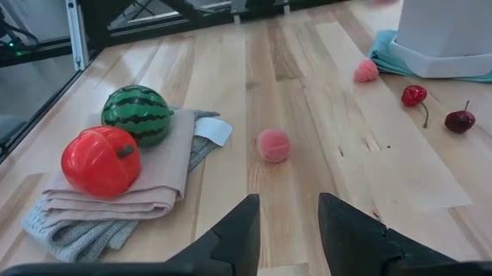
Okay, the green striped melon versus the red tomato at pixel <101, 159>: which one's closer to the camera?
the red tomato
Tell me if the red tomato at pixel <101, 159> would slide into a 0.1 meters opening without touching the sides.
yep
